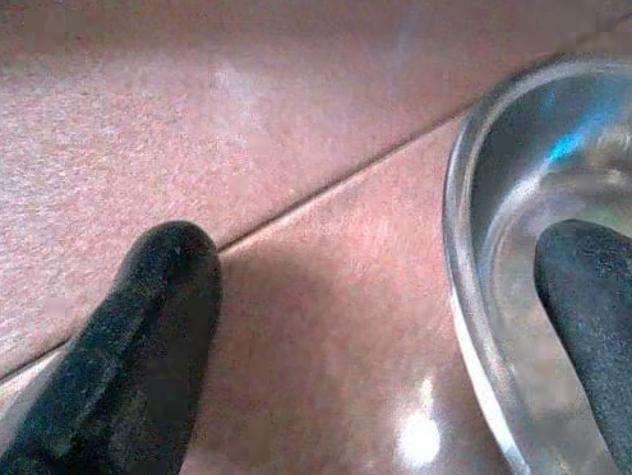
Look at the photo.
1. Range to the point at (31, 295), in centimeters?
10.7 cm
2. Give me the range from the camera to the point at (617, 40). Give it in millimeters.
212 mm
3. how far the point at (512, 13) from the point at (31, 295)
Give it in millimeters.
197 mm
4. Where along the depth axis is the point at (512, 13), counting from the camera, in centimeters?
20.5 cm
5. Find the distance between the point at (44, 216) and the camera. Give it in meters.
0.117 m
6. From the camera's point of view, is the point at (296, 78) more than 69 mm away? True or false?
True
